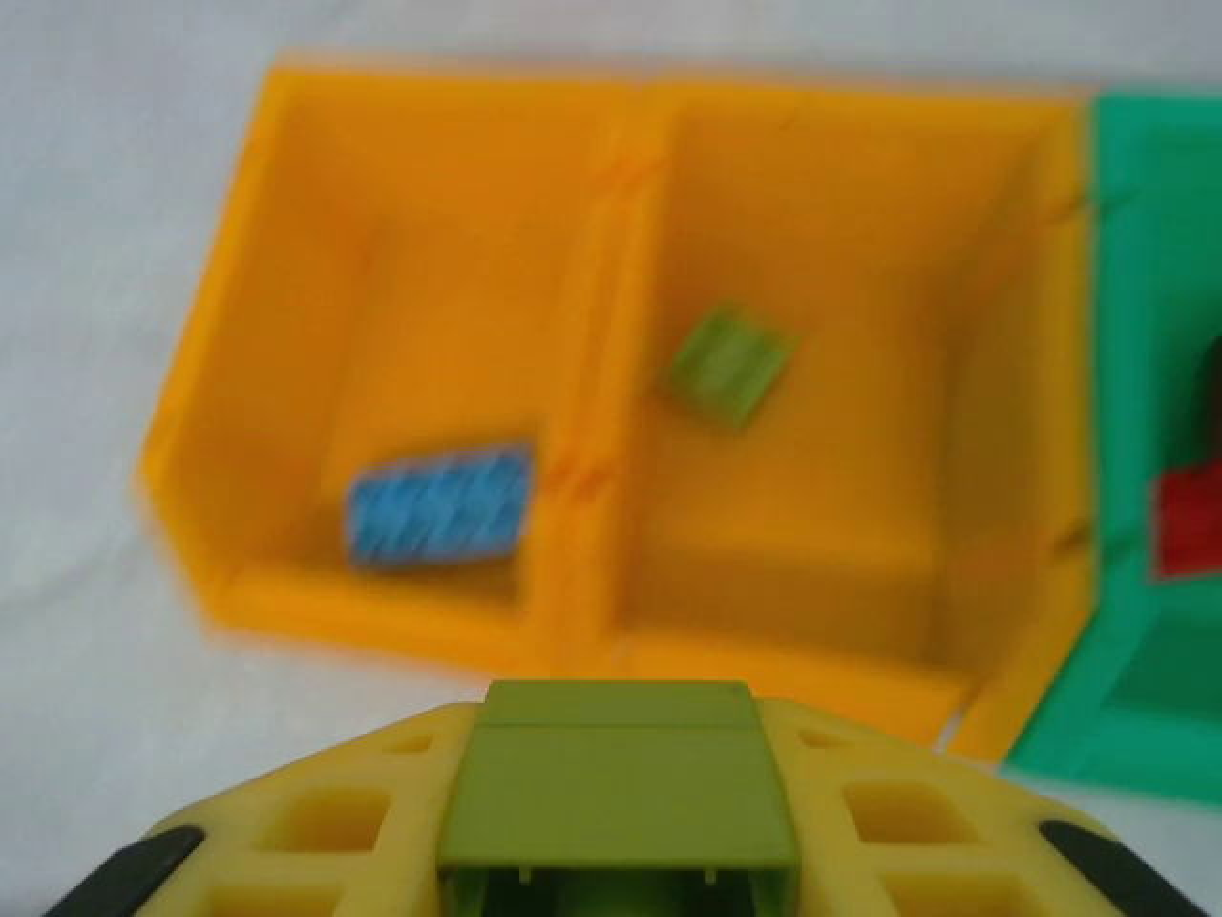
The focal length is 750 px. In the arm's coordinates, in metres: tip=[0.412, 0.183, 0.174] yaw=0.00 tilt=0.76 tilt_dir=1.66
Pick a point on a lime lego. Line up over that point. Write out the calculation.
Lime lego: pixel (611, 784)
Spot straight below the gripper: (614, 744)
Error right in the image ≈ 0.002 m
Error up in the image ≈ -0.001 m
Image right, in the arm's axes = (cos(yaw), sin(yaw)) = (cos(0.00), sin(0.00)) = (1.000, 0.000)
Image up, in the arm's axes = (-sin(yaw), cos(yaw)) = (0.000, 1.000)
Move = error right * image right + error up * image up = 0.002 * (1.000, 0.000) + (-0.001) * (0.000, 1.000) = (0.002, -0.001) m
New position = tip + move = (0.412, 0.183) + (0.002, -0.001) = (0.414, 0.182) m
Length of the move = sqrt(0.002^2 + (-0.001)^2) = 0.002 m
Lined up to begin with (within 0.02 m)? 0.002 < 0.02, so yes
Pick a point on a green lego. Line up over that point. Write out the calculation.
Green lego: pixel (728, 363)
Spot straight below the gripper: (614, 744)
Error right in the image ≈ 0.027 m
Error up in the image ≈ 0.109 m
Image right, in the arm's axes = (cos(yaw), sin(yaw)) = (cos(0.00), sin(0.00)) = (1.000, 0.000)
Image up, in the arm's axes = (-sin(yaw), cos(yaw)) = (0.000, 1.000)
Move = error right * image right + error up * image up = 0.027 * (1.000, 0.000) + 0.109 * (0.000, 1.000) = (0.027, 0.109) m
New position = tip + move = (0.412, 0.183) + (0.027, 0.109) = (0.439, 0.292) m
Length of the move = sqrt(0.027^2 + 0.109^2) = 0.112 m
Lined up to begin with (within 0.02 m)? 0.112 >= 0.02, so no
